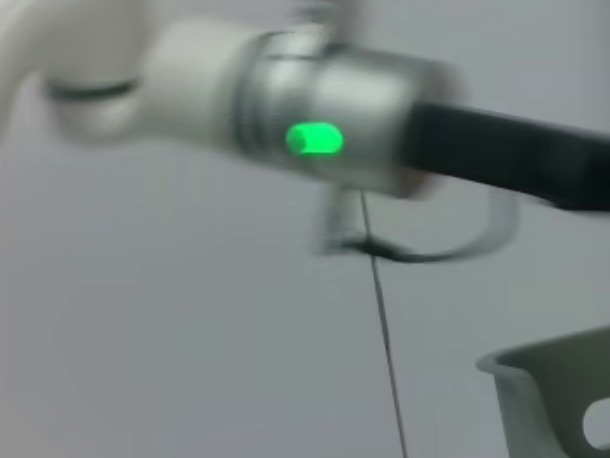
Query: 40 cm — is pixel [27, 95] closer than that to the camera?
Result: No.
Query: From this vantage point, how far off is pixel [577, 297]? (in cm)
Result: 89.8 cm.
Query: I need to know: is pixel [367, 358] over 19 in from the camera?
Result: Yes.
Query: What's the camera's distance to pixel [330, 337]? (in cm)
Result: 84.2 cm.
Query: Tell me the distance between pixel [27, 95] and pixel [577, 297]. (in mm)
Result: 474 mm.
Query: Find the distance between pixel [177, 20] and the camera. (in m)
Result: 0.800 m.
